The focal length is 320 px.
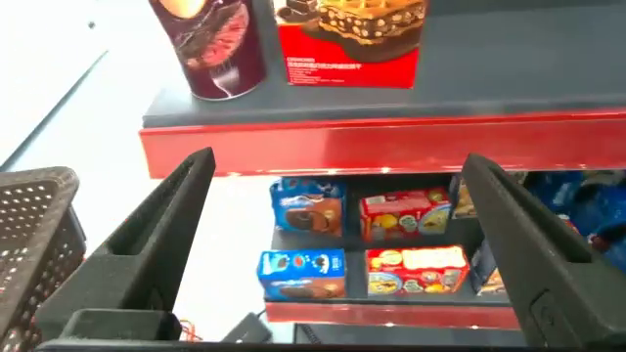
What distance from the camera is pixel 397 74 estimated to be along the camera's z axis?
21.7cm

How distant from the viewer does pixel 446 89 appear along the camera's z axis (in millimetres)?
221

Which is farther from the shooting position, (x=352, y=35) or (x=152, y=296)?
(x=352, y=35)

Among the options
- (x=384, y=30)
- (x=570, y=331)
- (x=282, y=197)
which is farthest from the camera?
(x=282, y=197)

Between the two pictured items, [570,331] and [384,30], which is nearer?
[570,331]

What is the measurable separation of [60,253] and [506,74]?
1.255 feet

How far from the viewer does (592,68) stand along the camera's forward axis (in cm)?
22.6

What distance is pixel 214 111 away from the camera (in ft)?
0.740

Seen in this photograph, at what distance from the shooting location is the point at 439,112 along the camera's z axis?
211mm

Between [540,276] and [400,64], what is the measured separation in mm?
165

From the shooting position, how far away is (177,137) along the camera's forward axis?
22.7 cm

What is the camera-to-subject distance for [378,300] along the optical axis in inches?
19.38

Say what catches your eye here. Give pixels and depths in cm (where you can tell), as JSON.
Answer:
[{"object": "dark basket", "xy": [34, 235]}, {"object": "red strip", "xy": [391, 147], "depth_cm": 21.8}]

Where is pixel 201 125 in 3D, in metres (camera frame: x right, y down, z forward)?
(-0.080, -0.039, 0.228)

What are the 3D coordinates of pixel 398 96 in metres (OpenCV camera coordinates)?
(0.059, -0.058, 0.220)

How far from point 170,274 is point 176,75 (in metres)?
0.217

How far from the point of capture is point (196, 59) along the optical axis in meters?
0.214

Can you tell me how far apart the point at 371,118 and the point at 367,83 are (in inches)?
1.12
